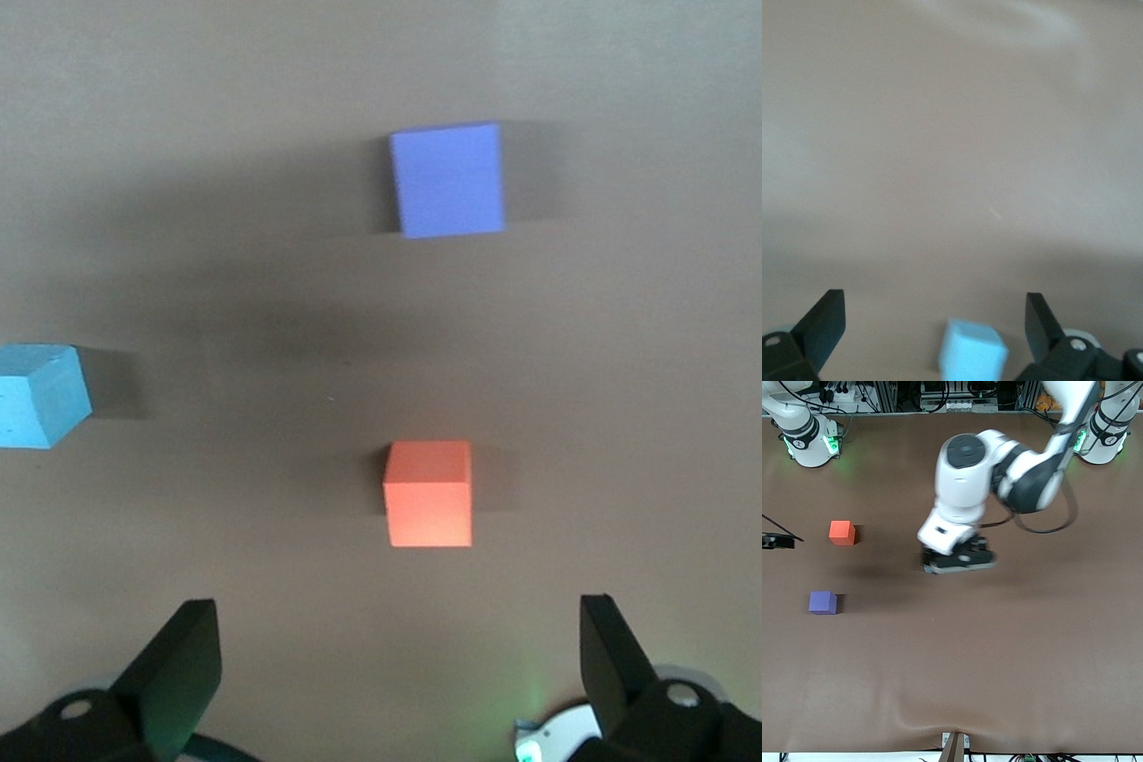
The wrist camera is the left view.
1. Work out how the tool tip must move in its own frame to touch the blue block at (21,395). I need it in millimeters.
286 millimetres to the left, 19 millimetres up and 278 millimetres forward, gripper frame.
